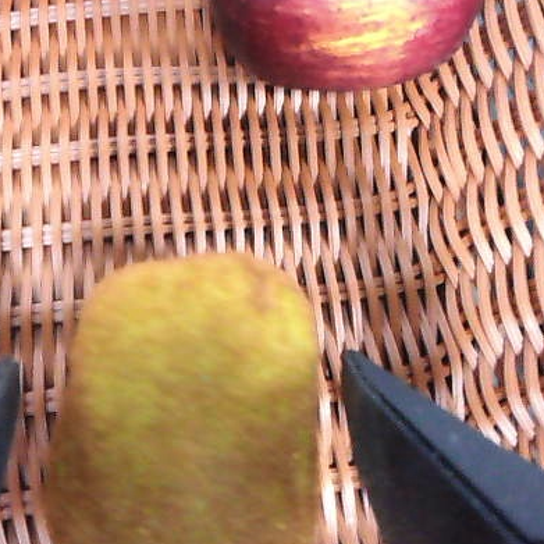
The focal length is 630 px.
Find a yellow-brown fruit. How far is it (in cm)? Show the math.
Pixel: (188, 409)
Opposite edges: (61, 403), (317, 403)
Apparent size = 317 - 61 = 256 px
Real size ≈ 4.6 cm
Depth = focal length × real size / apparent size = 630 × 4.6 / 256 = 11.3 cm
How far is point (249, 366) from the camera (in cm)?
11.1
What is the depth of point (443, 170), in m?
0.17
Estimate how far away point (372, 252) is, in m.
0.17
